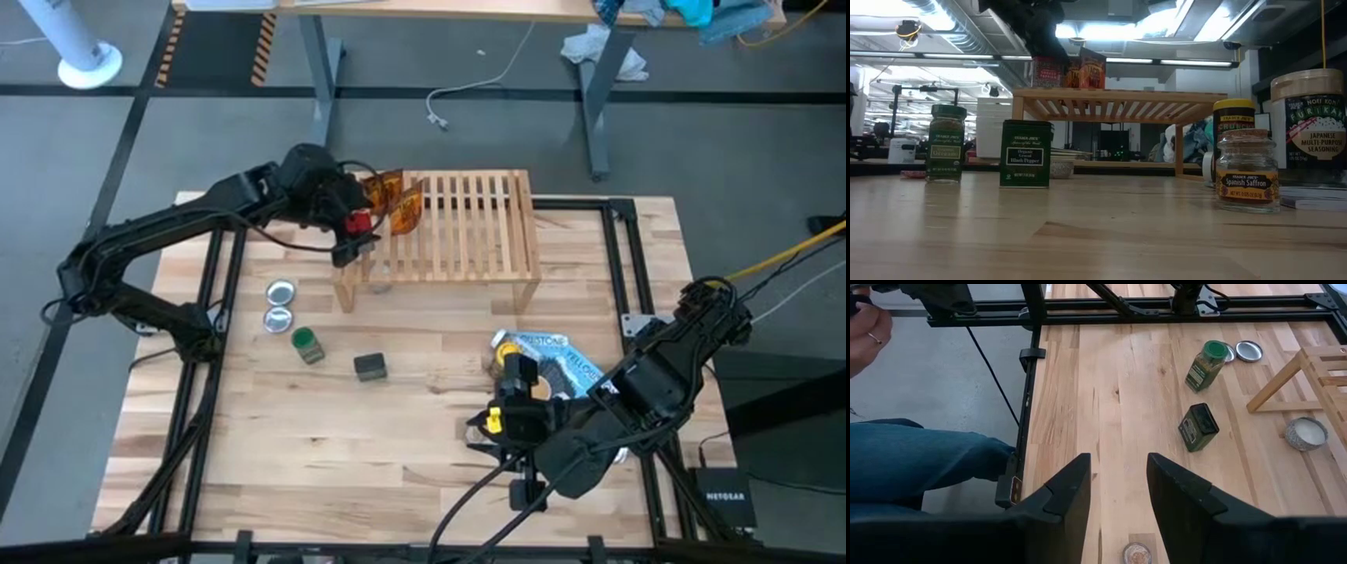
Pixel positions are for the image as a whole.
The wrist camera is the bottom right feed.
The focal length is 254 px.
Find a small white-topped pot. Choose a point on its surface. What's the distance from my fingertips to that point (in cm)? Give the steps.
Where the fingertips would meet: pixel (1121, 466), depth ≈ 10.9 cm
Small white-topped pot: pixel (1306, 434), depth ≈ 45.6 cm
Ahead = object depth − fingertip depth = 45.6 − 10.9 = 34.7 cm
Right of the fingertips ≈ 37.1 cm
Down from the fingertips ≈ 0.0 cm
Distance = √(ahead² + right² + down²) = √(34.7² + 37.1² + 0.0²) = 50.8 cm
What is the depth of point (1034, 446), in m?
0.486
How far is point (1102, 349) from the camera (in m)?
0.597
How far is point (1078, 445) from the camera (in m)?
0.487
